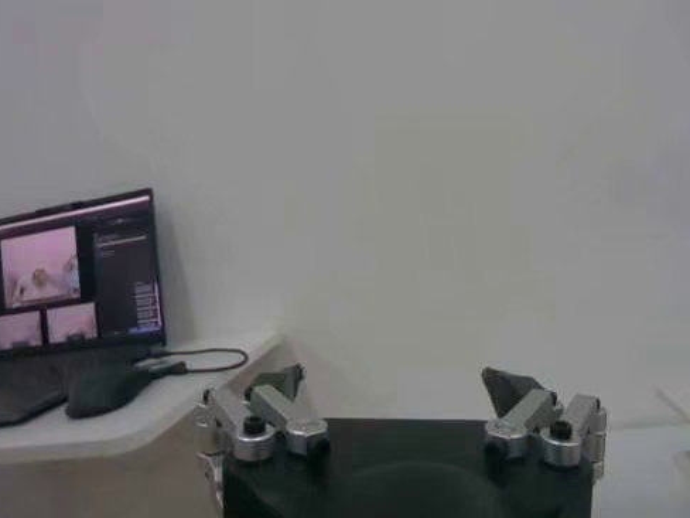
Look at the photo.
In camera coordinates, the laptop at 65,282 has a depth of eighty-one centimetres.
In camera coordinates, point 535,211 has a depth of sixty-four centimetres.
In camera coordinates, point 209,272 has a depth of seventy-nine centimetres.
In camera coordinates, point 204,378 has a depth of fifty-five centimetres.
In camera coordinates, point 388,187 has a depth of seventy centimetres.
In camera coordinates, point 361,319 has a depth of seventy-two centimetres.
